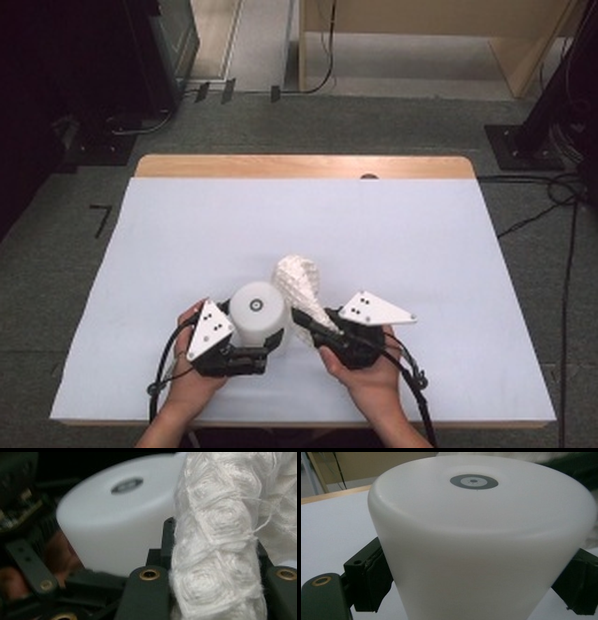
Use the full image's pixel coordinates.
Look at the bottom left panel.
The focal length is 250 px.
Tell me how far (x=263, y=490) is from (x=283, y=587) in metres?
0.03

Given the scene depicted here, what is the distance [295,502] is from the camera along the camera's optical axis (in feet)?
0.31

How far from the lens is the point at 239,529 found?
64mm

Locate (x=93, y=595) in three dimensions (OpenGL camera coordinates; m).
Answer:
(-0.034, -0.038, -0.168)

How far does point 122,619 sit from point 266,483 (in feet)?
0.20

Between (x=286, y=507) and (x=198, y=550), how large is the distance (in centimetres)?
5.4

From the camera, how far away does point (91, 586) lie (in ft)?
0.54

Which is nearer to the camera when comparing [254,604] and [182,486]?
[254,604]

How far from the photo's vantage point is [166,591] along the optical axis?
0.227 ft

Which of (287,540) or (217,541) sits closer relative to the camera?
(217,541)

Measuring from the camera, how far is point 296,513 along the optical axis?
0.319ft

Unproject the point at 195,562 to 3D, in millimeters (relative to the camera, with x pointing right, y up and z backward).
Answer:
(13, -7, -66)

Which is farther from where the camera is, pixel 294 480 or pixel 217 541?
pixel 294 480

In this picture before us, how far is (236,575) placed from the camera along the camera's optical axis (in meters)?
0.06

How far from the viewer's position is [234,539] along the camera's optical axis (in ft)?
0.21

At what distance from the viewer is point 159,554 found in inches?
3.66
